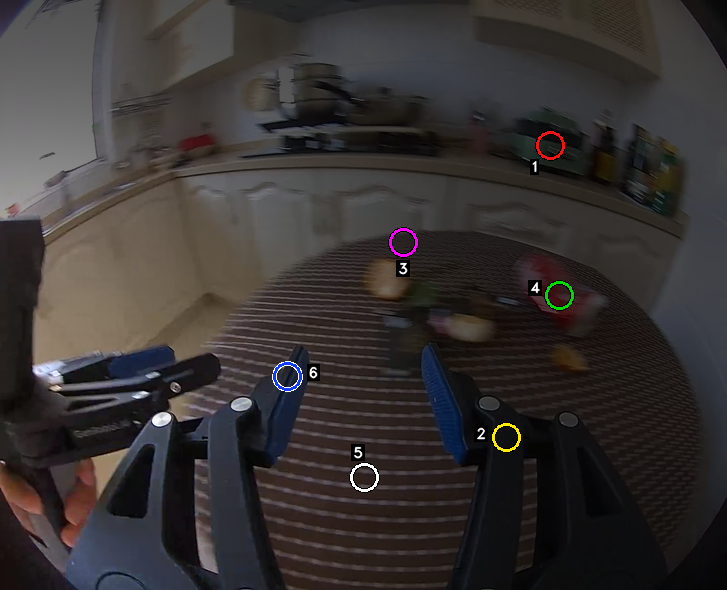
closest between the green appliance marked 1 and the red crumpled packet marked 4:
The red crumpled packet.
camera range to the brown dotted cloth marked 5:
146 mm.
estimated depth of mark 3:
432 mm.
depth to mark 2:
58 mm.
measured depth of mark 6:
91 mm.
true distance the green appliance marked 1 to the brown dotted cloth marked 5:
882 mm.
